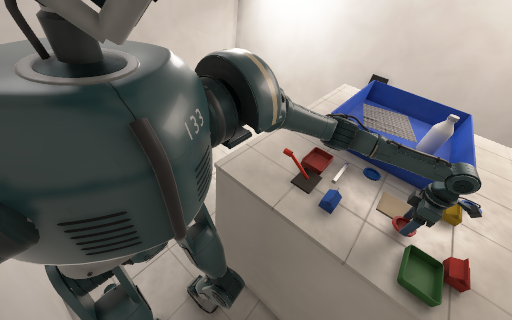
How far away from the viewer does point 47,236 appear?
196 millimetres

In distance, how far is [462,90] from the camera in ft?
5.720

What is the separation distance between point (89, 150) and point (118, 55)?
5.14 inches

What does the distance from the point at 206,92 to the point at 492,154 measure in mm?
1600

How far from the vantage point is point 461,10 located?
1554 millimetres

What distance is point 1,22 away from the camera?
136.8cm

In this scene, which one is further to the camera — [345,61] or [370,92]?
[345,61]

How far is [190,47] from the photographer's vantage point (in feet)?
8.193

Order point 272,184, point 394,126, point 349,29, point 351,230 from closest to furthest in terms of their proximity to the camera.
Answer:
point 351,230 → point 272,184 → point 394,126 → point 349,29

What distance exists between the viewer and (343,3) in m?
1.989

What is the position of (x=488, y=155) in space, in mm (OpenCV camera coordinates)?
(1256, -24, 1115)

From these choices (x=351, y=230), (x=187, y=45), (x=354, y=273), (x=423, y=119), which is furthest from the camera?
(x=187, y=45)

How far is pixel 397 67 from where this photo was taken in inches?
76.74

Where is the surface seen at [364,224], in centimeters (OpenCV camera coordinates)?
(35.2, 20.9, 67.0)

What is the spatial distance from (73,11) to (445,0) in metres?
2.421

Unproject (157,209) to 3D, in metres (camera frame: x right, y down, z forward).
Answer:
(-0.108, 0.054, 0.226)

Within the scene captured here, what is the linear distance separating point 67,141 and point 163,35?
2549 mm

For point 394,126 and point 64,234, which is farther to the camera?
point 394,126

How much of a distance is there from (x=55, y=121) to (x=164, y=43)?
255.6 cm

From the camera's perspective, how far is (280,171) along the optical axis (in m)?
0.797

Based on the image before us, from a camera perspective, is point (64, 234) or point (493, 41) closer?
point (64, 234)

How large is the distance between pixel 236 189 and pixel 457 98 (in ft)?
7.136

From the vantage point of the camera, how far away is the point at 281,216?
26.05 inches
